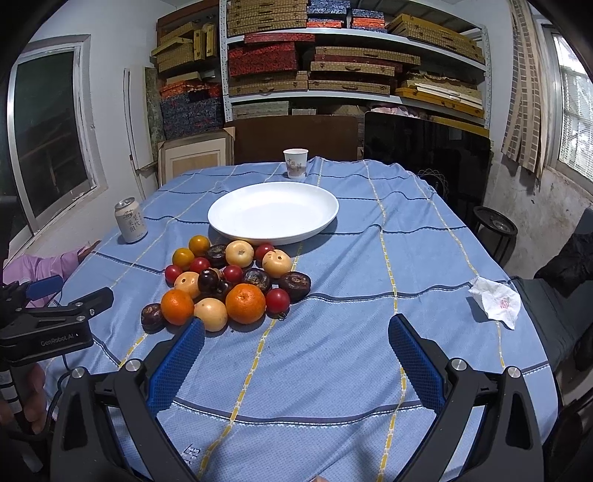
How far is pixel 317,180 from pixel 284,280?
Options: 131.5 centimeters | 43.0 centimeters | 75.2 centimeters | 24.6 centimeters
43.0 centimeters
Answer this for the image: pixel 116,184 closer to the camera than pixel 464,306?
Options: Yes | No
No
does the camera sit more than 95 centimeters from pixel 294,188
Options: Yes | No
No
please estimate depth for pixel 326,308
Options: 27.6 centimeters | 41.6 centimeters
27.6 centimeters
